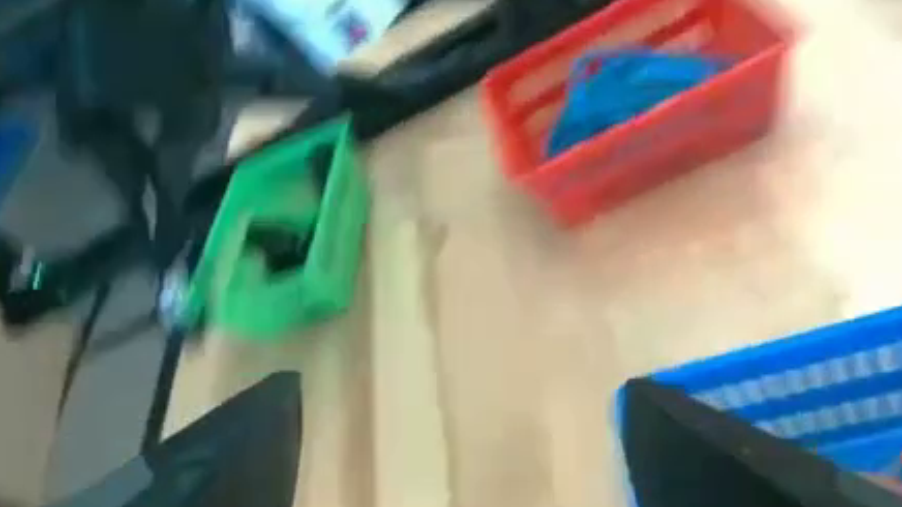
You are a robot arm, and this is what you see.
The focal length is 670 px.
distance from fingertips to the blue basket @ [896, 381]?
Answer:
~20.1 centimetres
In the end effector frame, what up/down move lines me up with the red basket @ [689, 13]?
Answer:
Up by 7.0 centimetres
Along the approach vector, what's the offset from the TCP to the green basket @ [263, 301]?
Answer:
~31.7 centimetres
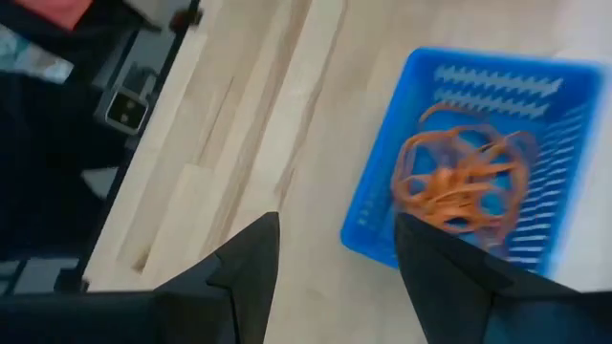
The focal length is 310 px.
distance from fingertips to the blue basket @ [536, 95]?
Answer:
~18.7 centimetres
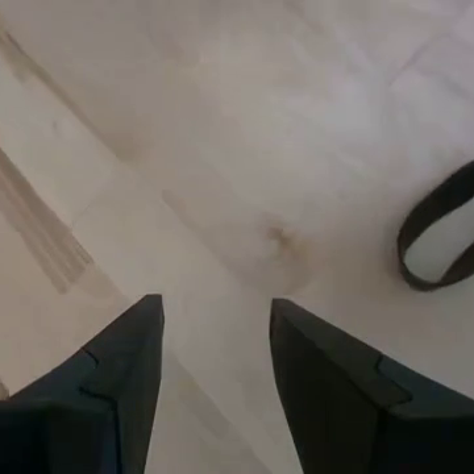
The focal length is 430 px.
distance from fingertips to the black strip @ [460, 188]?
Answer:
~9.9 centimetres
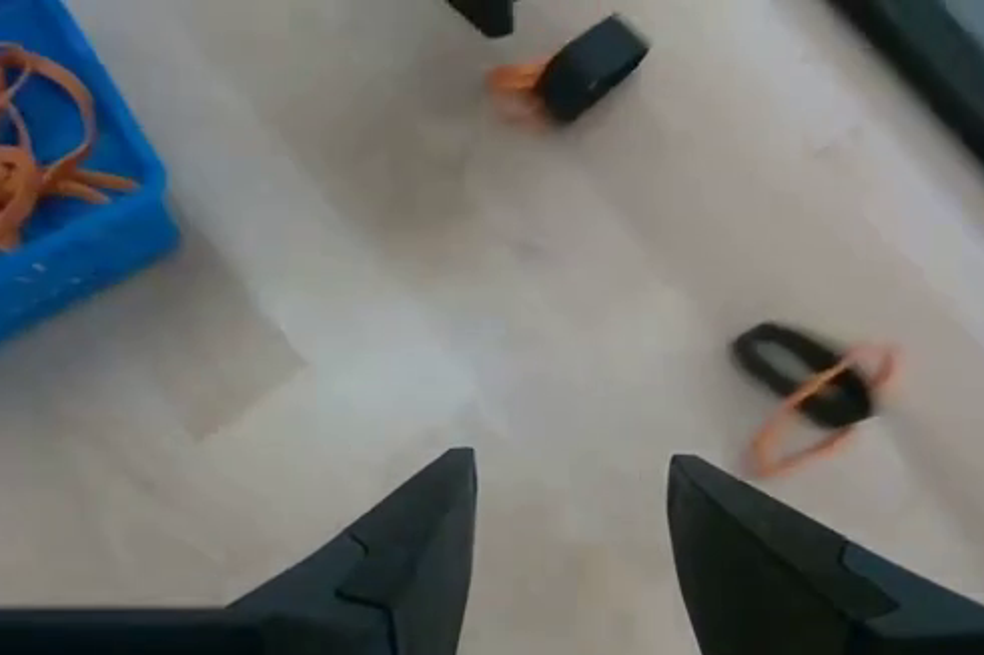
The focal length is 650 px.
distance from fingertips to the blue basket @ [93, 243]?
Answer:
~18.4 centimetres
